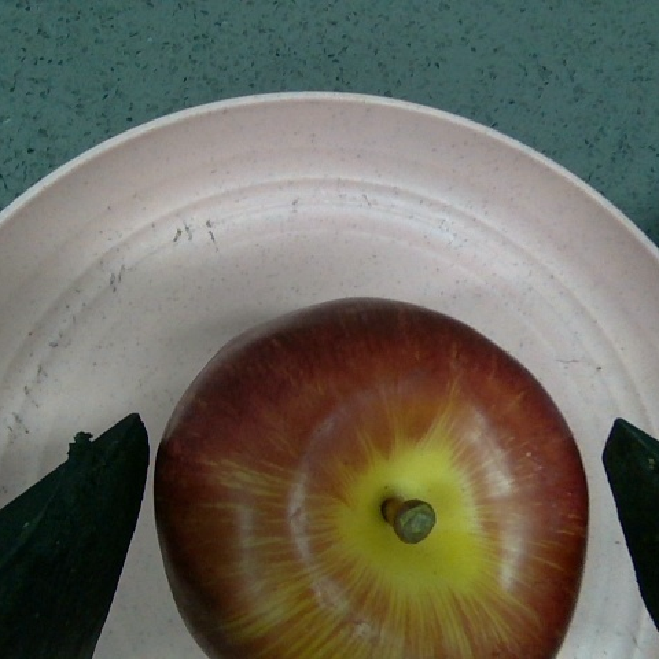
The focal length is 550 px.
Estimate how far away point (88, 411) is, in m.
0.146
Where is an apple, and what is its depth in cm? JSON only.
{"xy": [371, 481], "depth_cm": 8.0}
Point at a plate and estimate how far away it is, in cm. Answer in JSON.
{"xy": [225, 216], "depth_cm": 16.3}
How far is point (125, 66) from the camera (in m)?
0.185
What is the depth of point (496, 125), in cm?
19.9
